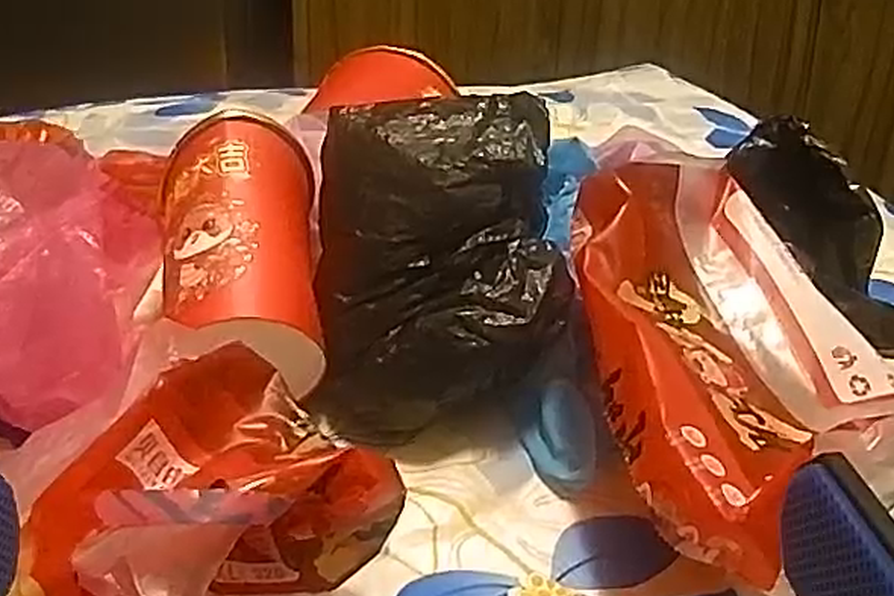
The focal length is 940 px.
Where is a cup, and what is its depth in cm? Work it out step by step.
Position in the image: (243, 241)
Endpoints: (164, 257), (311, 250)
Size in the image = √((311 − 164)² + (257 − 250)²) = 147 px
Actual size ≈ 4.8 cm
Distance = focal length × actual size / size in the image = 940 × 4.8 / 147 = 30.7 cm
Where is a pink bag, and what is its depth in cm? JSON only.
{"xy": [8, 302], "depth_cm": 21.7}
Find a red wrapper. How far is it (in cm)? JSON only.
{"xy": [205, 545], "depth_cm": 18.8}
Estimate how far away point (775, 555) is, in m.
0.199
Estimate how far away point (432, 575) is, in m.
0.250
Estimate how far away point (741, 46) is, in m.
0.998
